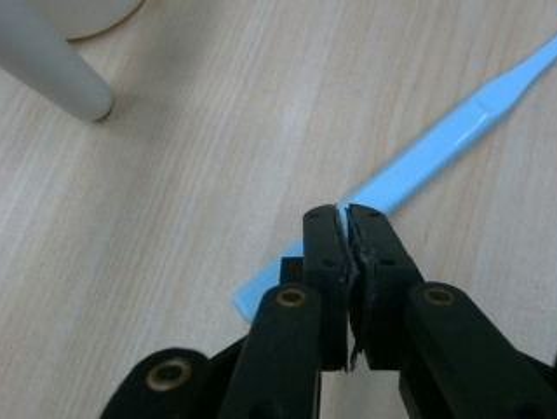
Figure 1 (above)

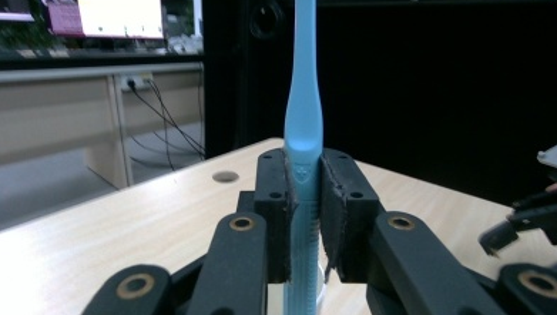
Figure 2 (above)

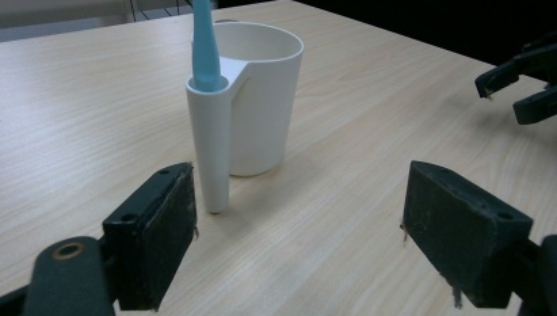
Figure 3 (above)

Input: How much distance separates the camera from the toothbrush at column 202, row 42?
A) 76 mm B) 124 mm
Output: B) 124 mm
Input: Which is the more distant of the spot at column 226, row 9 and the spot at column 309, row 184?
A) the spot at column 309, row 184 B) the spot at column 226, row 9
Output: B) the spot at column 226, row 9
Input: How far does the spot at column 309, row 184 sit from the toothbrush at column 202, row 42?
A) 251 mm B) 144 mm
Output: B) 144 mm
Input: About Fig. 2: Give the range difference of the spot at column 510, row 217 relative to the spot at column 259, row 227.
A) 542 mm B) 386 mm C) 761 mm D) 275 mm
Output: D) 275 mm
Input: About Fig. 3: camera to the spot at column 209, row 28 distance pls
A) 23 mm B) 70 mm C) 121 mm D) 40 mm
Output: C) 121 mm
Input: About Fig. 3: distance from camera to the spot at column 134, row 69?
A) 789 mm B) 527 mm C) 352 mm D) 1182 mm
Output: C) 352 mm
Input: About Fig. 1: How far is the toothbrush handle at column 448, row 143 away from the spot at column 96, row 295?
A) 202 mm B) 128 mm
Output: B) 128 mm
